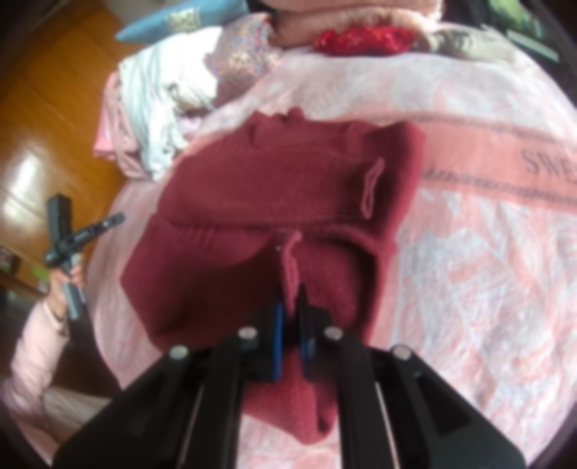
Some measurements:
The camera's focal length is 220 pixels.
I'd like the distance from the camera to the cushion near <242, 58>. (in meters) 0.394
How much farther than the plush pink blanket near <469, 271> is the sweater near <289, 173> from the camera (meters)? 0.124
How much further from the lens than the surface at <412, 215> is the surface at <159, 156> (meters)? 0.307
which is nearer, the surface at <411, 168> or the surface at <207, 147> surface at <411, 168>
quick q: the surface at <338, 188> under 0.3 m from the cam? yes
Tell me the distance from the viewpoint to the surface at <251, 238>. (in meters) 0.284
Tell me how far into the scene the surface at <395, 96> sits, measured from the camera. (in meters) 0.287
